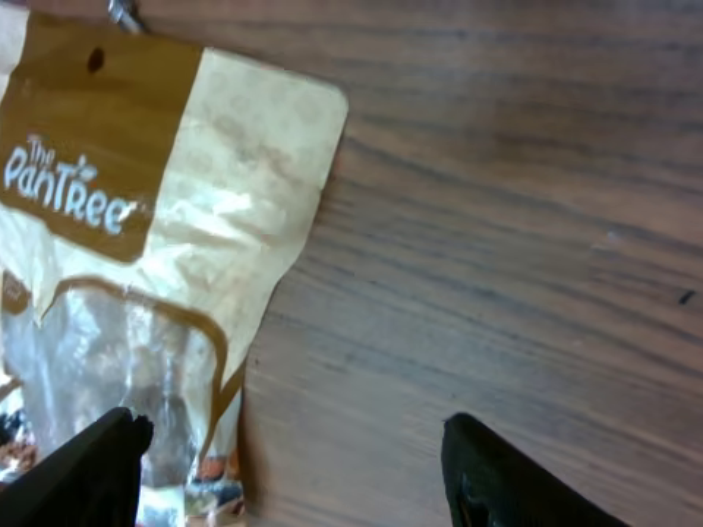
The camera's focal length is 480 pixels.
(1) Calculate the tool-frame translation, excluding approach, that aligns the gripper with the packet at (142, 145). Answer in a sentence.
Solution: You'd move 5.1 cm left and 4.2 cm up.
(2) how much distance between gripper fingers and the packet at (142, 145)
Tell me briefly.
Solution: approx 10.3 cm
